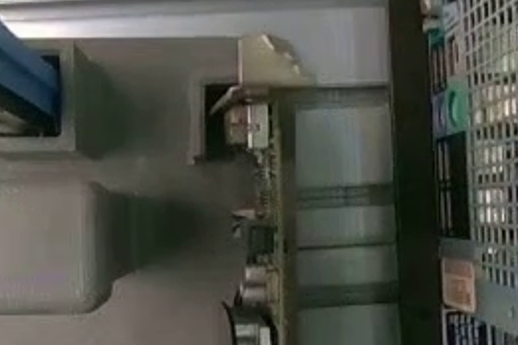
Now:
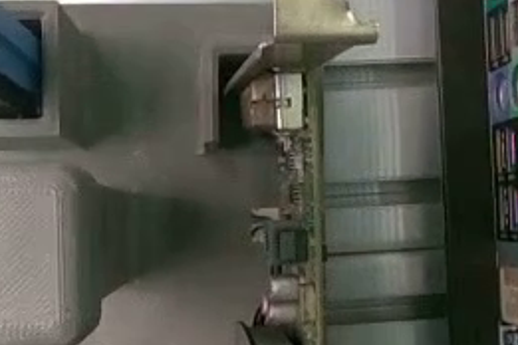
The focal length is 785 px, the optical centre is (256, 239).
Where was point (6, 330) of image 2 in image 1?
[46, 298]
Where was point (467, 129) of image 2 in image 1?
[414, 144]
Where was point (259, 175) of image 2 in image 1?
[239, 182]
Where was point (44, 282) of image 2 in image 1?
[73, 264]
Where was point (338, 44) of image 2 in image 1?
[290, 89]
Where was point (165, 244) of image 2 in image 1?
[162, 240]
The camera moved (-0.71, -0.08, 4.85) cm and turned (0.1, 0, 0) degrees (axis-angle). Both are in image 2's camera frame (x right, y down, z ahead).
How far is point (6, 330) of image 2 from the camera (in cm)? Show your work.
In image 1: (46, 298)
Lens distortion: small
Without the rotation = (46, 298) rotated by (-0.1, 0, 0) degrees = (46, 299)
Shift in x = 46 - 6 = 40 px
Pixels from centre = 46 - 256 = -210 px
Depth = (focal length * move right - pixels from centre * move ahead) / shift = (785 * (-0.71) - (-210) * 4.85) / 40 = (-557.35 - (-1018.5)) / 40 = 461.15 / 40 = 11.5 cm
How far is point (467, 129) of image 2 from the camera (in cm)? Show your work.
In image 1: (414, 144)
Lens distortion: small
Without the rotation = (414, 144) rotated by (-0.1, 0, 0) degrees = (414, 145)
Shift in x = 414 - 467 = -53 px
Pixels from centre = 414 - 256 = 158 px
Depth = (focal length * move right - pixels from centre * move ahead) / shift = (785 * (-0.71) - 158 * 4.85) / (-53) = (-557.35 - 766.3) / (-53) = -1323.65 / (-53) = 25.0 cm
